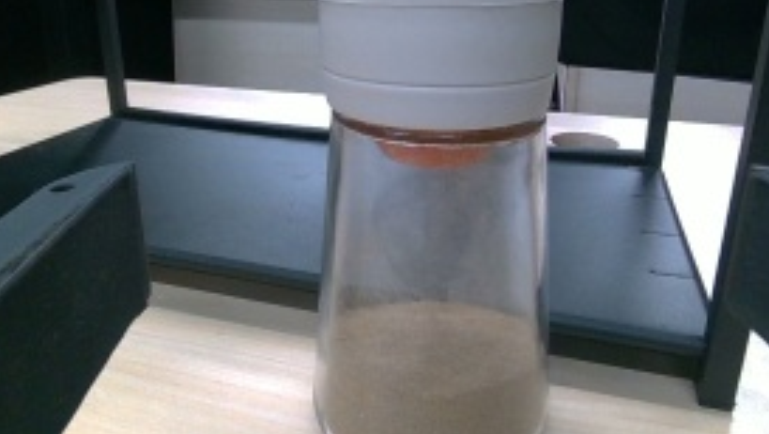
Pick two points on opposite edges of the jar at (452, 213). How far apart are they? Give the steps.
Actual span ~ 5.5 cm
Endpoints: (327, 212), (544, 215)
Span in the image = sqrt((544 - 327)**2 + (215 - 212)**2) = 217 px
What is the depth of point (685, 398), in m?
0.210
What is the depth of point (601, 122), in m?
0.537
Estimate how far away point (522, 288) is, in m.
0.155
